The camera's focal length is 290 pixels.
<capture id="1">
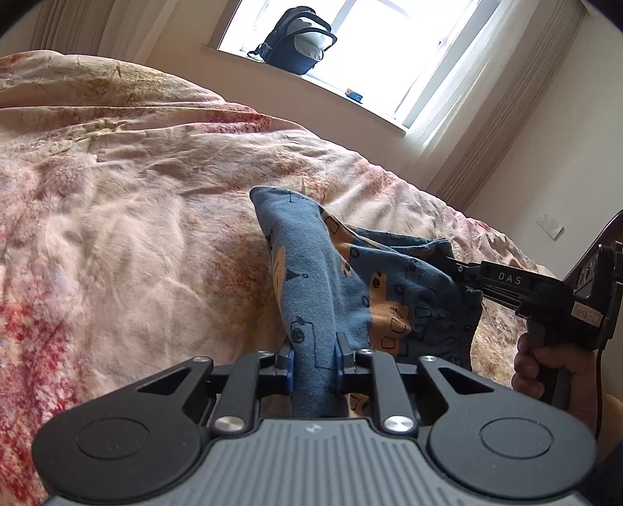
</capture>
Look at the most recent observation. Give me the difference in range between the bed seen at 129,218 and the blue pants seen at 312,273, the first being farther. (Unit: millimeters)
56 mm
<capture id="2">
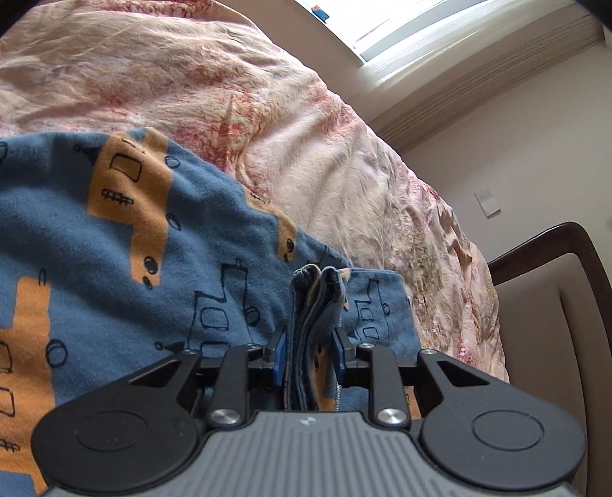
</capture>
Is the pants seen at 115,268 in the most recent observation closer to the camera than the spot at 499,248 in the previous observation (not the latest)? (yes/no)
yes
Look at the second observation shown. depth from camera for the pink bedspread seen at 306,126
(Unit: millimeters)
273 mm
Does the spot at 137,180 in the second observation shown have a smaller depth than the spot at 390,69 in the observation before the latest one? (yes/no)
yes
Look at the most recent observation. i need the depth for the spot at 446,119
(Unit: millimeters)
1443 mm
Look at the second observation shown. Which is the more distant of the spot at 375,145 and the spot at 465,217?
the spot at 465,217
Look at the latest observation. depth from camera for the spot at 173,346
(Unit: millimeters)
111 mm
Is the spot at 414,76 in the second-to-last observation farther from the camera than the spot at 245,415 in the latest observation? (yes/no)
yes
